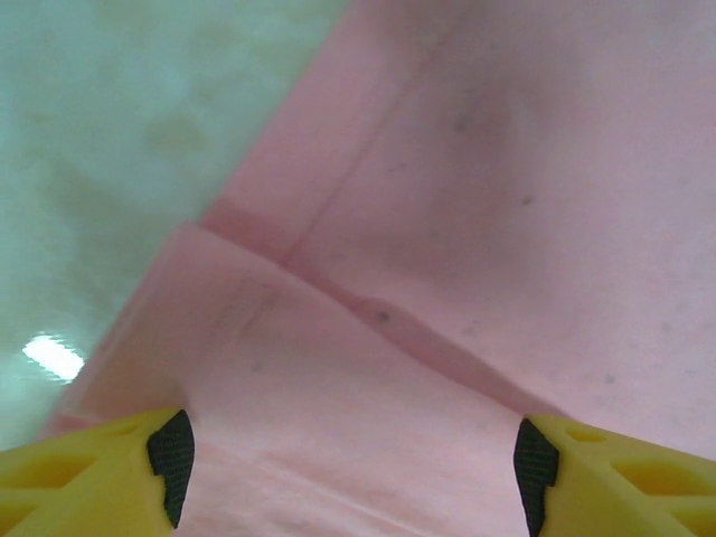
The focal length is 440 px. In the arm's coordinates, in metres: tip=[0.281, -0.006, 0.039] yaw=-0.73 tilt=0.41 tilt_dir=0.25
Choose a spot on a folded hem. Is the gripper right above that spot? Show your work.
Folded hem: pixel (369, 313)
Where the gripper would land: (330, 385)
Offset right in the picture ≈ 0.011 m
Offset up in the picture ≈ 0.019 m
Picture right, in the arm's axes = (cos(yaw), sin(yaw)) = (cos(-0.73), sin(-0.73)) = (0.745, -0.667)
Picture up, in the arm's axes = (-sin(yaw), cos(yaw)) = (0.667, 0.745)
Move = offset right × picture right + offset up × picture up = 0.011 × (0.745, -0.667) + 0.019 × (0.667, 0.745) = (0.021, 0.007) m
Goal = tip + move = (0.281, -0.006) + (0.021, 0.007) = (0.302, 0.001) m
Distance to move = √(0.021² + 0.007²) = 0.022 m
Lined up (within 0.02 m)? 0.022 ≥ 0.02, so no
